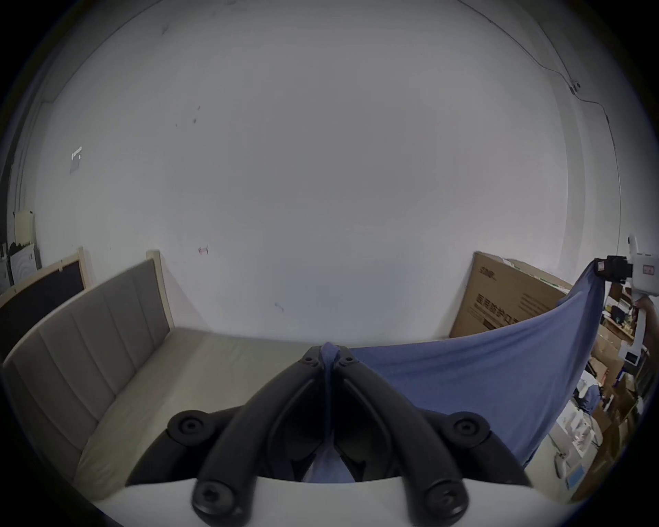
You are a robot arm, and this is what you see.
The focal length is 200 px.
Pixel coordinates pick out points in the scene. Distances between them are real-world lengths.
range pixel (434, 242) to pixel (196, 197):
101 cm
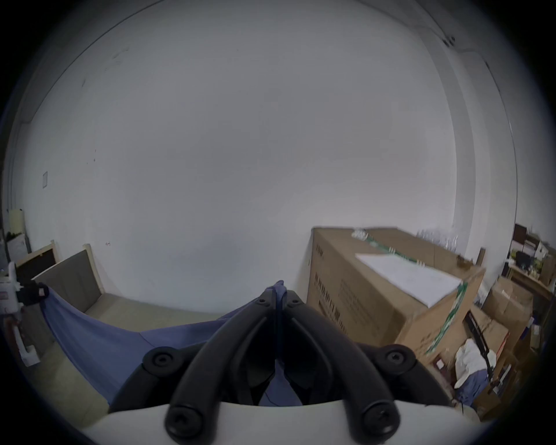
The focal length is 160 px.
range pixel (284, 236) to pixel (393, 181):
72 cm
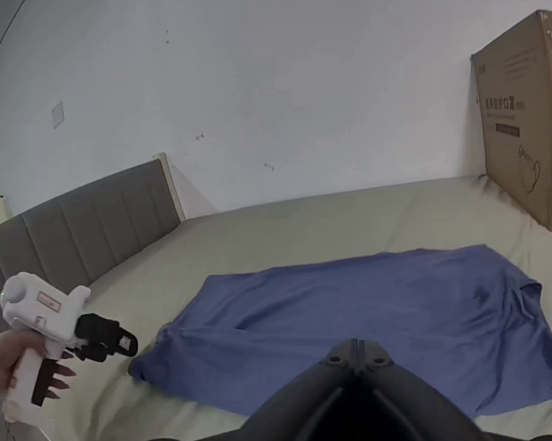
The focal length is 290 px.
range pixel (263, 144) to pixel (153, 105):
70 cm
